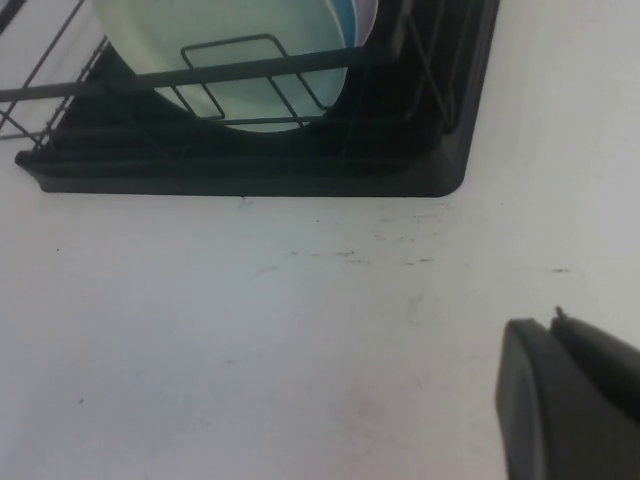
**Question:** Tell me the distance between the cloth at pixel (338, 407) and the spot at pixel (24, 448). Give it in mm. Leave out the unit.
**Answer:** Cloth not found

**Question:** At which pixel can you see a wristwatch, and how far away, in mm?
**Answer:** Not in frame

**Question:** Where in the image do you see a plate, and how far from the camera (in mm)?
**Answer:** (222, 20), 427 millimetres

